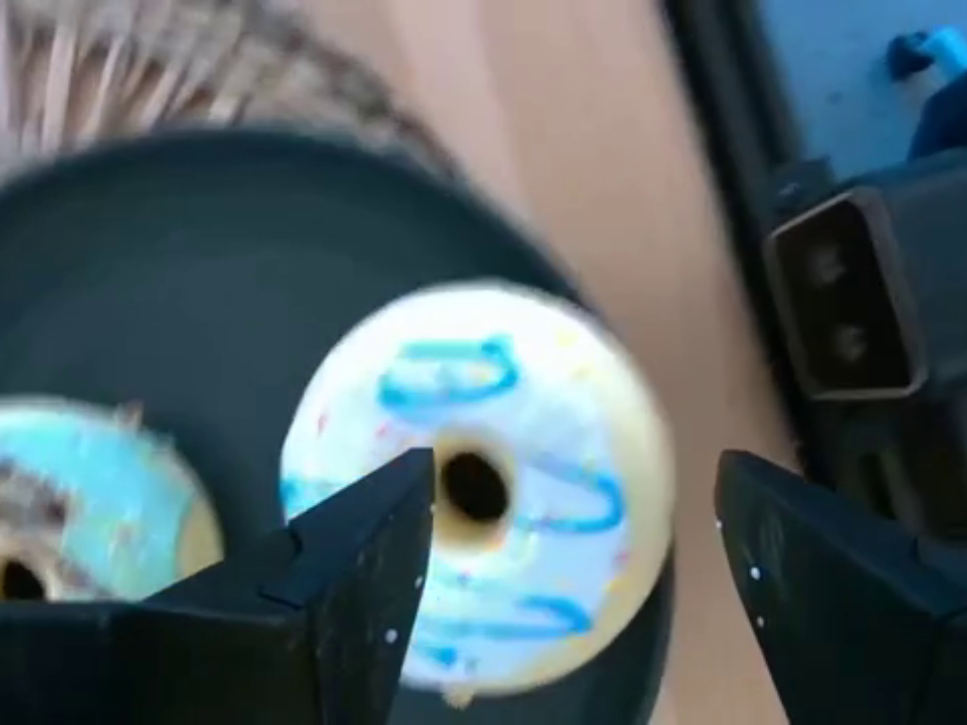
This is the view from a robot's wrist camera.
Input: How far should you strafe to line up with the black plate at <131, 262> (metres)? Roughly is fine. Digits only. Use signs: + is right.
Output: -0.10
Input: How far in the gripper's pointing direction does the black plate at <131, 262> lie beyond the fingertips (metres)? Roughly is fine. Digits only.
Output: 0.05
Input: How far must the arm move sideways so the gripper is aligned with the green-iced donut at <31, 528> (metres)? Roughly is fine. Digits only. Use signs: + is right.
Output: -0.10
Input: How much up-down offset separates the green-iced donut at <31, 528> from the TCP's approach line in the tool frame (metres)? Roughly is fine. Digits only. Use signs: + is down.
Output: 0.01
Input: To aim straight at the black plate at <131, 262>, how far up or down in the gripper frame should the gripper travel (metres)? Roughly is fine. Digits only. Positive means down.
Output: -0.03
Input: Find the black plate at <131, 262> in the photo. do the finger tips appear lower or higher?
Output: lower
